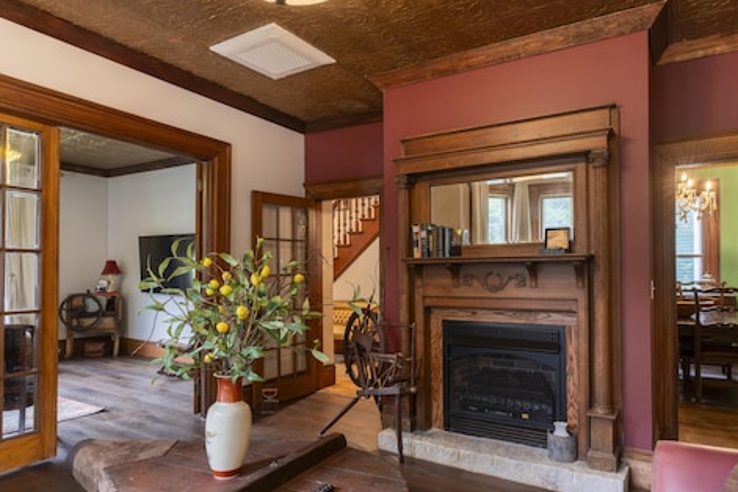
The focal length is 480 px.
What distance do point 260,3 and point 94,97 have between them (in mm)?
1357

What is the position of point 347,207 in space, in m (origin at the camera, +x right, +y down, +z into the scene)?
(-0.32, -0.58, 7.36)

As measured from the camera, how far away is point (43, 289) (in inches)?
125

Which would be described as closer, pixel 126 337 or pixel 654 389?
pixel 654 389

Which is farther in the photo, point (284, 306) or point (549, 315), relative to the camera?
point (549, 315)

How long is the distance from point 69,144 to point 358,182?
380 cm

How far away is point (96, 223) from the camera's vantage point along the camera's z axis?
7.37m

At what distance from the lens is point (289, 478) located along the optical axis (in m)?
1.63

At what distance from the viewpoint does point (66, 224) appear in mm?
7031

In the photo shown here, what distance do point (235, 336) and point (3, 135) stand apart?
95.4 inches

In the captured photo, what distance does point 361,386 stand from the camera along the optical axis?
325 cm

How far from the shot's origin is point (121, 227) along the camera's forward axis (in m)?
7.32

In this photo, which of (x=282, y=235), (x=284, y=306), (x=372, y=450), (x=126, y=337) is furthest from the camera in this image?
(x=126, y=337)

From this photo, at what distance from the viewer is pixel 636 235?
9.07 ft

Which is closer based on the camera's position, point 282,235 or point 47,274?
point 47,274

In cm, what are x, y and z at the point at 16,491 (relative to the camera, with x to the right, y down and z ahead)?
(-196, 137, 274)

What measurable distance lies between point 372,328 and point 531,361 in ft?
3.65

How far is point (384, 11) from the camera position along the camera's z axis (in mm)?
2960

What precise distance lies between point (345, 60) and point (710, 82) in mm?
2509

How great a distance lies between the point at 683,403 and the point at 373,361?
3.08 m

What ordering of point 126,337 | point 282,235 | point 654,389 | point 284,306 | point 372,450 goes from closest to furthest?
1. point 284,306
2. point 654,389
3. point 372,450
4. point 282,235
5. point 126,337

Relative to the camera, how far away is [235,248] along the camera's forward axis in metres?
4.34

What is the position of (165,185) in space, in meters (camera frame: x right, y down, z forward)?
(-2.81, -0.83, 6.84)
